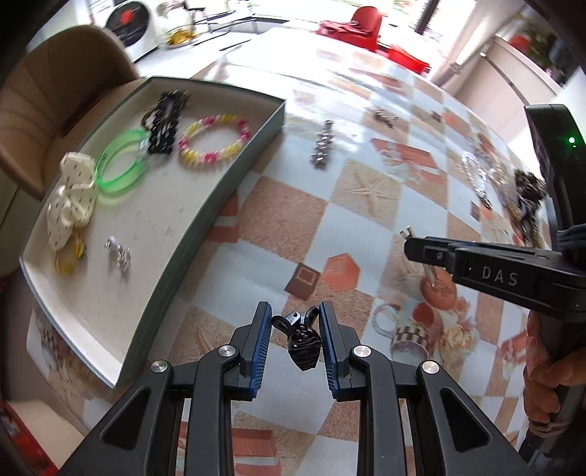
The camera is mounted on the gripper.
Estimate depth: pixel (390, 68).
30 centimetres.

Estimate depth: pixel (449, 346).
17 centimetres.

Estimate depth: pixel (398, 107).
26 centimetres.

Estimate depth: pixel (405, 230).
19 centimetres.

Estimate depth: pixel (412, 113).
27 centimetres.

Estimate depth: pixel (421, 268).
19 centimetres.

